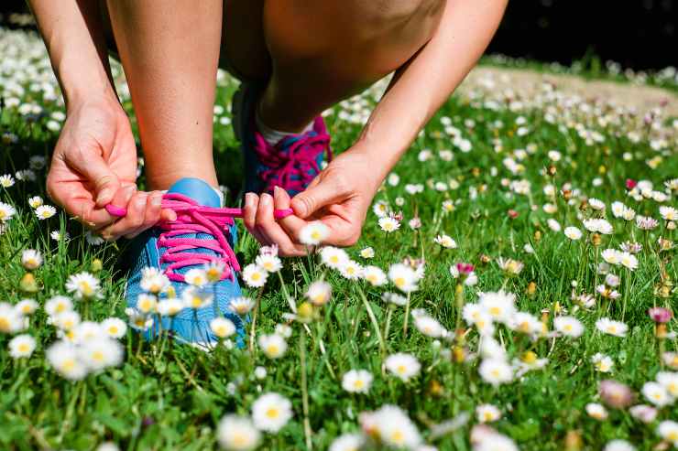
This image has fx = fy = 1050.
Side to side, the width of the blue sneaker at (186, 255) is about 8.5 cm.
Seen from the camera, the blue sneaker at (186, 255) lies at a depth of 85.7 cm.
